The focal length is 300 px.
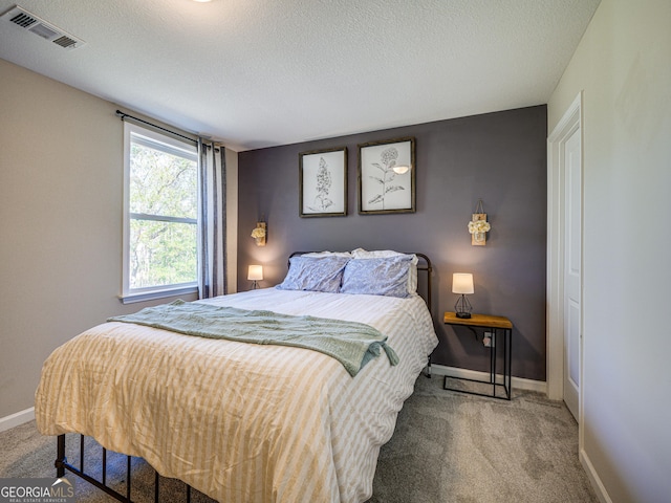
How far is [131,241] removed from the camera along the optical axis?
2979 mm

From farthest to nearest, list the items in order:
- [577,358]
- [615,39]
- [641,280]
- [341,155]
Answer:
[341,155] > [577,358] > [615,39] > [641,280]

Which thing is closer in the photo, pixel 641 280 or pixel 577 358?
pixel 641 280

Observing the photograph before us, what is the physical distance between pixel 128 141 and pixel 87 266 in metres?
1.23

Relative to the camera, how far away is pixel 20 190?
222cm

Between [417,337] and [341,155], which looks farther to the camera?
[341,155]

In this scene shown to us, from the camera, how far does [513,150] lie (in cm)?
285

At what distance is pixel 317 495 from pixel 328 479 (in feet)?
0.18

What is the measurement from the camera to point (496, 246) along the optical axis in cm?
290

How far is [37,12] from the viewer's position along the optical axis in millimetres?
1689

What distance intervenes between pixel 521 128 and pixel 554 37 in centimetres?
105

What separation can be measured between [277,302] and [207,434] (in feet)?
4.50

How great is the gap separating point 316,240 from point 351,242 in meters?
0.48

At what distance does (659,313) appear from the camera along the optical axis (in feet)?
3.56

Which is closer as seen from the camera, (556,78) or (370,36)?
(370,36)

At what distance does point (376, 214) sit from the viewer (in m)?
3.40

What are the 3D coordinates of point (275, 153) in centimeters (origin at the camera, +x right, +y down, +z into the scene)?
(-80, -131, 399)

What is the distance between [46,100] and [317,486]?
3262 millimetres

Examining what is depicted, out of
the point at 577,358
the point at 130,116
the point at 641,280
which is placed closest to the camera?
the point at 641,280

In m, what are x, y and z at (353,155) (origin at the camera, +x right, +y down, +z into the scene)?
(0.22, -1.13, 3.52)

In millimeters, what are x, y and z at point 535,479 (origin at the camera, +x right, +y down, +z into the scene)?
(1101, 1257, 1650)

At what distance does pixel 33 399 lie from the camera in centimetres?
232

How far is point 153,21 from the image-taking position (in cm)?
175
